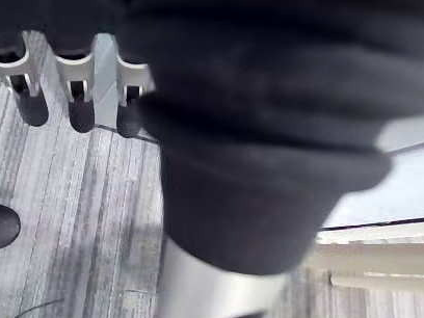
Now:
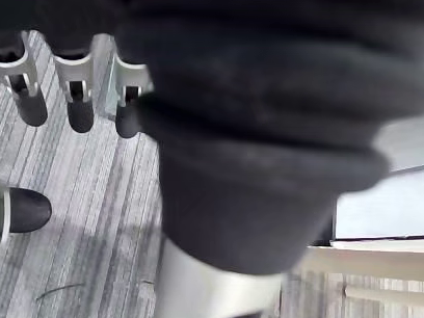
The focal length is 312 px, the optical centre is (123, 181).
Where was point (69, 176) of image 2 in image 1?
[38, 184]
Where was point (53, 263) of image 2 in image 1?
[26, 280]
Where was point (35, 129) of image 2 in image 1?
out of view
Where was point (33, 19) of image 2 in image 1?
on the gripper
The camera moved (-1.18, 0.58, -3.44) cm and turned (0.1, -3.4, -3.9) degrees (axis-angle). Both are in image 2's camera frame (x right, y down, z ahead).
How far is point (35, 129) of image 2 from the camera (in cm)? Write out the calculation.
Match in image 1: out of view, so can't triangulate
Depth ≈ 51.3 cm
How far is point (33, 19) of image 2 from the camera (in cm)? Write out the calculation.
Match in image 1: it moves with the camera, so can't triangulate
Depth ≈ 6.7 cm
